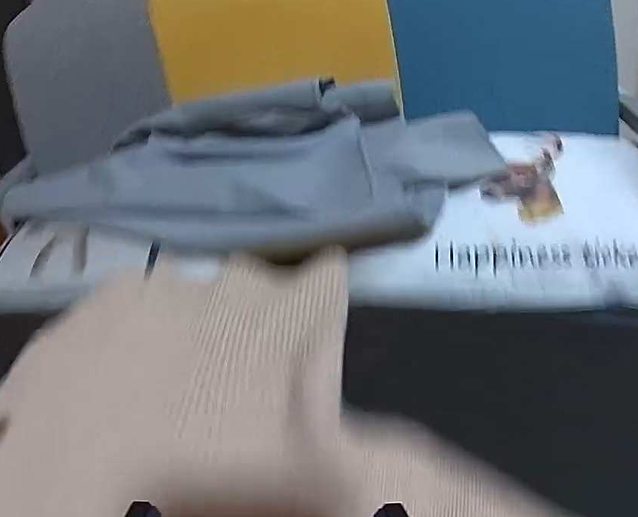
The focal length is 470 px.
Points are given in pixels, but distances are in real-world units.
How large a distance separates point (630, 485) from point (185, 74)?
0.806 meters

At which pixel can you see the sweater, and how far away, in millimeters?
(234, 388), 237 millimeters

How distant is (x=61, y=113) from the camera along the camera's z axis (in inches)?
32.12

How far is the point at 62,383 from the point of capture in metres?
0.256

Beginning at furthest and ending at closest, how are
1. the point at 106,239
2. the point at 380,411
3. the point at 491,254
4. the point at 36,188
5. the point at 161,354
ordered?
the point at 36,188, the point at 106,239, the point at 491,254, the point at 161,354, the point at 380,411

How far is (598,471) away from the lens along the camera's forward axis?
180mm

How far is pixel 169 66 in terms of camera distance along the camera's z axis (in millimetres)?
744

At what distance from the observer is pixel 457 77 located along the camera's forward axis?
68.3 cm

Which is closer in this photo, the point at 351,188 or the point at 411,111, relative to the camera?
the point at 351,188

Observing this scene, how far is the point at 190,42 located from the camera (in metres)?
0.720

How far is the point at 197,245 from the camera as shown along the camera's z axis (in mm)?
567

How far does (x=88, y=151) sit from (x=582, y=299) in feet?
2.854

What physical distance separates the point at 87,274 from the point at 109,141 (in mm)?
357

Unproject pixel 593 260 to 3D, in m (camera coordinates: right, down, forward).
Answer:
(0.322, -0.019, 0.487)

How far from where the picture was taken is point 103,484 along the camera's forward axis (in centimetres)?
19.6

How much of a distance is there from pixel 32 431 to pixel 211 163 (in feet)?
1.565

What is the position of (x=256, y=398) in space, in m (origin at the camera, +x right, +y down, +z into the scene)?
(-0.032, 0.071, 0.229)

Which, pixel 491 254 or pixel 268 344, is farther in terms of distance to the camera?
pixel 491 254
